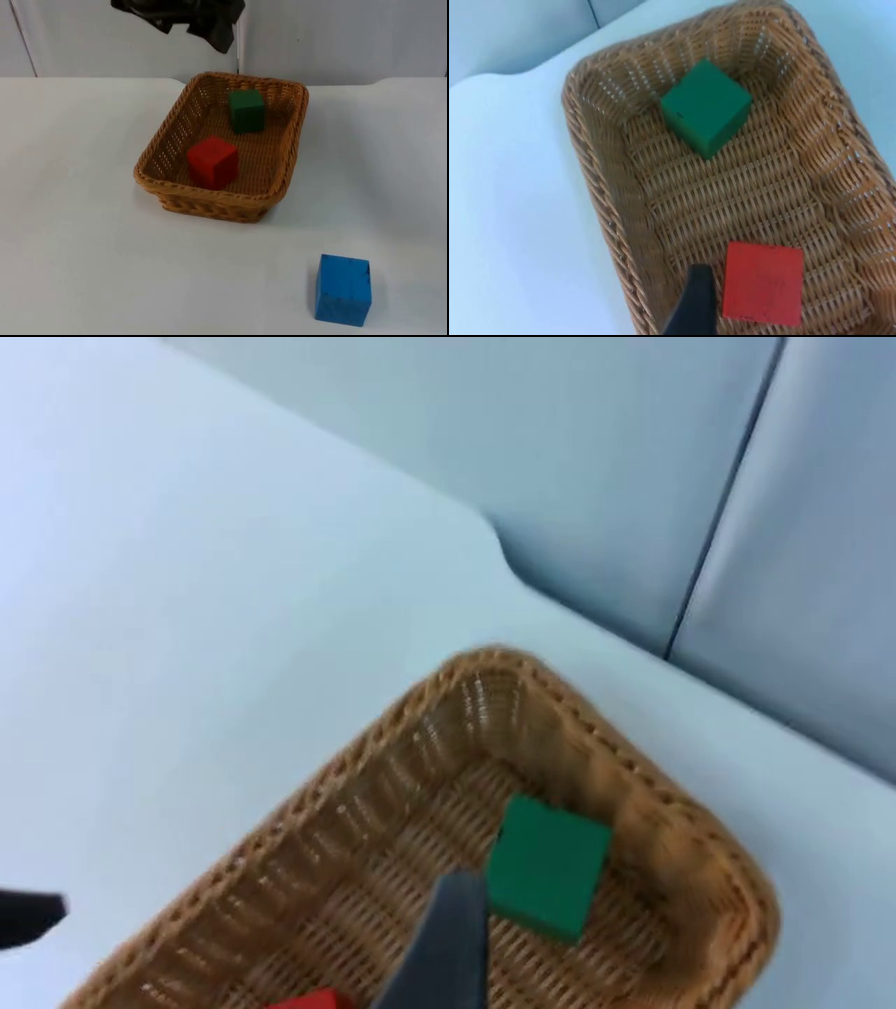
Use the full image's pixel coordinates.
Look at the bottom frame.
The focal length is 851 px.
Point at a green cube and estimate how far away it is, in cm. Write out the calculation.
Position in the image: (549, 866)
Edges: (491, 851), (595, 888)
Size in pixels = √((595 − 491)² + (888 − 851)²) = 110 px
Actual size ≈ 4.8 cm
Distance = focal length × actual size ÷ size in pixels = 851 × 4.8 ÷ 110 = 37.1 cm
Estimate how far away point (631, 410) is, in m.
0.37
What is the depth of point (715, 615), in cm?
46.1
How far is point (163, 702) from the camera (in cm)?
49.3
